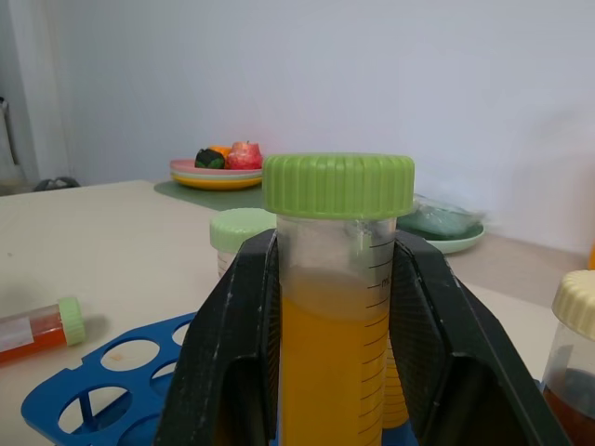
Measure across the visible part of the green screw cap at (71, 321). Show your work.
Physical size: about 3.3 cm
Edge pixels: (66, 297), (77, 343)
Size in the image = sqrt((77 - 66)^2 + (343 - 297)^2) = 47 px
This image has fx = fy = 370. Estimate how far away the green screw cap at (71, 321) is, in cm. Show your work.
Distance from the camera = focal length * physical size / size in the image = 370 * 3.3 / 47 = 26.0 cm
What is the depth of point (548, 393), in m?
0.132
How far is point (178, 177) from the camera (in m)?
0.697
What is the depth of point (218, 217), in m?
0.172
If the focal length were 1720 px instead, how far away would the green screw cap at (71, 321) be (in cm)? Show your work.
Distance from the camera = focal length * physical size / size in the image = 1720 * 3.3 / 47 = 120.8 cm
